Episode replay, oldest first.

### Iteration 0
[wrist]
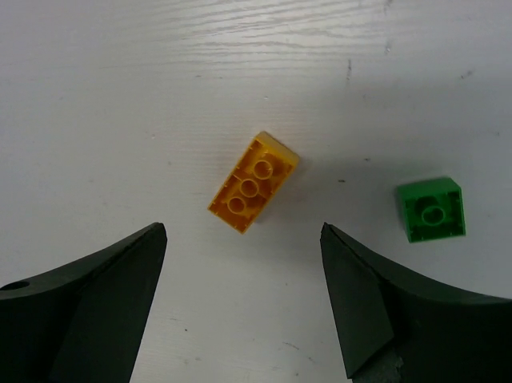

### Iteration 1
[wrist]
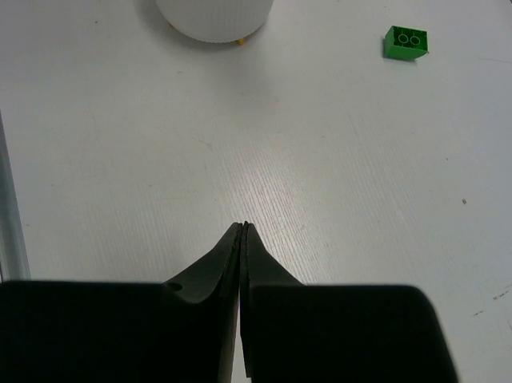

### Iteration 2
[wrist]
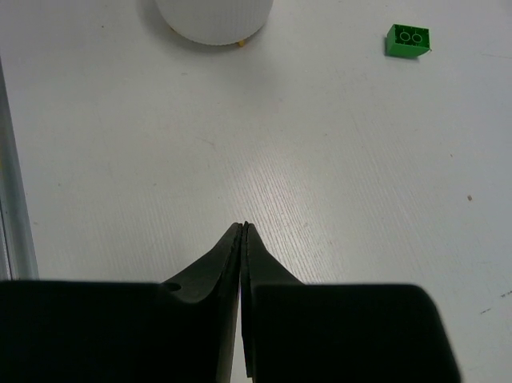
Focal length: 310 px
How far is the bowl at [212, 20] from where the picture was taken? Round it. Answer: The bowl at [212, 20] sits about 34cm away.
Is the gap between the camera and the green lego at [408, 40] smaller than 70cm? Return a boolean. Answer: True
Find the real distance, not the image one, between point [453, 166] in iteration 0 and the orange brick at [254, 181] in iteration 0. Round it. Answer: About 12cm apart.
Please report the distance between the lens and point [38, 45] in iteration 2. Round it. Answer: Roughly 38cm from the viewpoint.
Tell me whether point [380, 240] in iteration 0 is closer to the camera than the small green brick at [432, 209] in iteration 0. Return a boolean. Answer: False
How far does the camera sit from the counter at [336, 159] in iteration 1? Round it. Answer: Close to 37cm.
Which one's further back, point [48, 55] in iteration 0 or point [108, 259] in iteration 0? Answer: Point [48, 55] in iteration 0 is more distant.
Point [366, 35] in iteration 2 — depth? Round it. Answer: The camera is 42cm from point [366, 35] in iteration 2.
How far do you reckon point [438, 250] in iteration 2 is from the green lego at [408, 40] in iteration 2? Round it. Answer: Estimated: 27cm.
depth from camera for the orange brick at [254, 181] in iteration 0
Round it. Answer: 20cm.
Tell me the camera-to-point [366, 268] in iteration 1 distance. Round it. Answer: Point [366, 268] in iteration 1 sits about 34cm away.
